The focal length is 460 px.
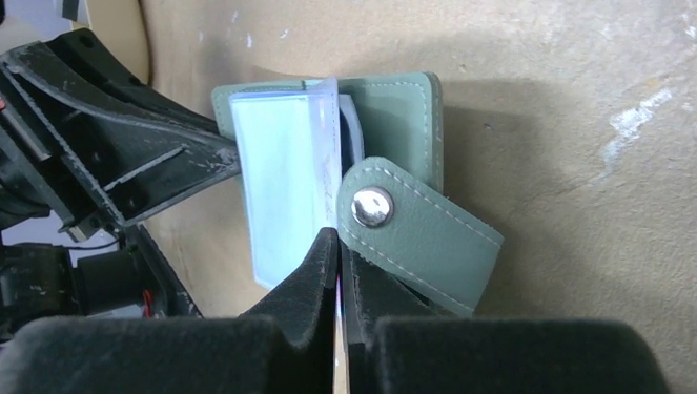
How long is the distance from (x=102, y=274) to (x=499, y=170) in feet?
1.468

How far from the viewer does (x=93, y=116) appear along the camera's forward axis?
0.711ft

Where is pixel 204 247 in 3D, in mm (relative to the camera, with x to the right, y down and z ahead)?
(-110, 38, 348)

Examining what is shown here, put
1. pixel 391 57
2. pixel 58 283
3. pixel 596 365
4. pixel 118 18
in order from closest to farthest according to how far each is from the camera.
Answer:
pixel 596 365 → pixel 391 57 → pixel 118 18 → pixel 58 283

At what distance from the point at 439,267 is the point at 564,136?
44mm

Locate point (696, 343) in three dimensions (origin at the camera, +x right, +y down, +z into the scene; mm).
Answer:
(72, 30, 94)

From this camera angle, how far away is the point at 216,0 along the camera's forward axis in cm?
26.0

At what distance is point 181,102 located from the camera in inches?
13.32

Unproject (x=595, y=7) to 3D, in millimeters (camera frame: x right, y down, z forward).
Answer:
(54, -41, 99)

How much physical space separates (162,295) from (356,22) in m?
0.363

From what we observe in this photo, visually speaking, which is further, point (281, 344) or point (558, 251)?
point (558, 251)

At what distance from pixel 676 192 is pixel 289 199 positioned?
0.137 meters

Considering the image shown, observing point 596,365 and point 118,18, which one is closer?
point 596,365

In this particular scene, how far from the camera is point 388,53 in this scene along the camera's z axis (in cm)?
15.3

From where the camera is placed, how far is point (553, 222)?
11.6cm

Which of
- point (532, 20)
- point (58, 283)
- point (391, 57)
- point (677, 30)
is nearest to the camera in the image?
point (677, 30)

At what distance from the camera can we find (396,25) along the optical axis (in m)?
0.148

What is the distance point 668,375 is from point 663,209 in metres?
0.037

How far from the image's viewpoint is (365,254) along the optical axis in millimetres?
111

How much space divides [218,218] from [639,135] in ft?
0.876

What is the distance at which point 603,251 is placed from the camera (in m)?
0.106

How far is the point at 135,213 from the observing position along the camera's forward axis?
24.1 cm

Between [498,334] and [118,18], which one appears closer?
[498,334]
